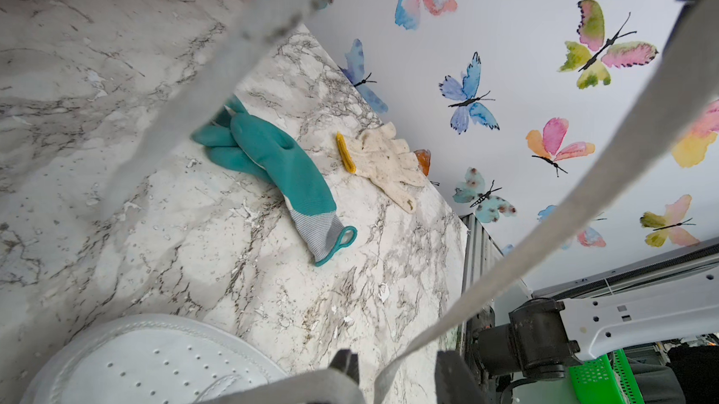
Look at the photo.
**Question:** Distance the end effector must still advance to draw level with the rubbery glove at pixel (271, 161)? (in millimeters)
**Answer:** 208

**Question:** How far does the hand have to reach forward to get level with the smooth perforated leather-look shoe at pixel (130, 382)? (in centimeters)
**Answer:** 2.7

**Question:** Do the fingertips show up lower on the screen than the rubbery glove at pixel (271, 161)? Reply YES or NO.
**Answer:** YES

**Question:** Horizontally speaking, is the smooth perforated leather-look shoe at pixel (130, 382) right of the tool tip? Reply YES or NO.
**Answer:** NO

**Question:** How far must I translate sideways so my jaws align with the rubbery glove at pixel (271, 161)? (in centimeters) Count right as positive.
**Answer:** -12.4

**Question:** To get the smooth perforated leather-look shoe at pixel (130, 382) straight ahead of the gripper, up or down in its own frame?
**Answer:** down

